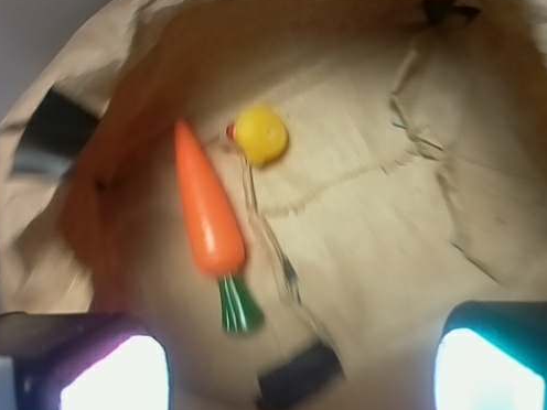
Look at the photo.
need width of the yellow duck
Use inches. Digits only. 1
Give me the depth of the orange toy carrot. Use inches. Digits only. 8
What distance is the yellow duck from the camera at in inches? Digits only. 8
